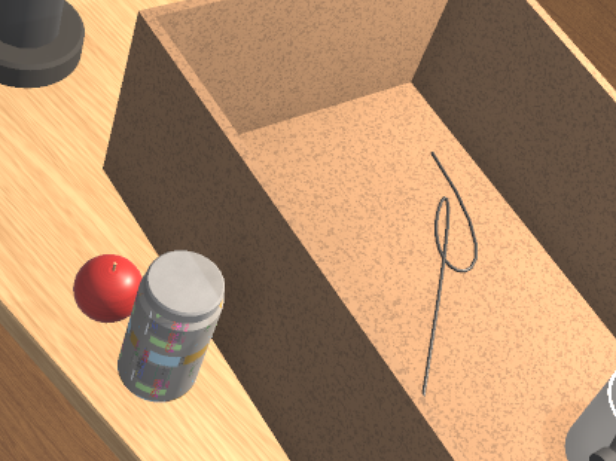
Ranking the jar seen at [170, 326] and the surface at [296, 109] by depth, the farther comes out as the surface at [296, 109].
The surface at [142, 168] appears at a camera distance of 1.26 meters.
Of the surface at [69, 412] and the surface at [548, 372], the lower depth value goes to the surface at [548, 372].
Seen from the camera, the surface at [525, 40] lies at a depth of 1.35 meters.
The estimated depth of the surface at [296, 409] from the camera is 1.15 meters.
